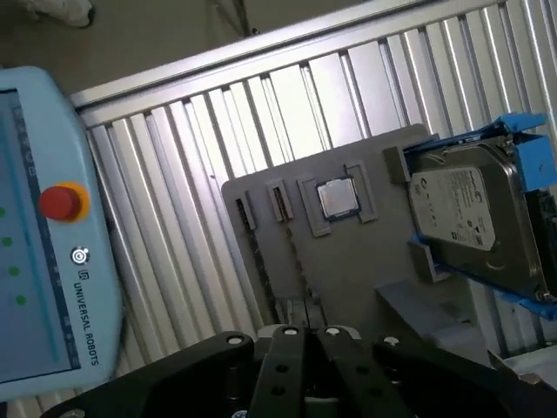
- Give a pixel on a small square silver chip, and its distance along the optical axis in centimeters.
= (x=338, y=198), 32.0 centimeters
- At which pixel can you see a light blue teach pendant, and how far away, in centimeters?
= (x=43, y=262), 31.3 centimeters
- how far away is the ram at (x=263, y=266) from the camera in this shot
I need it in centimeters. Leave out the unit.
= 33.6
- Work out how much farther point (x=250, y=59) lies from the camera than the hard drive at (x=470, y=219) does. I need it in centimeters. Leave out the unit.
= 9.4
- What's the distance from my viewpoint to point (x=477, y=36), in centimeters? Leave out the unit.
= 32.6
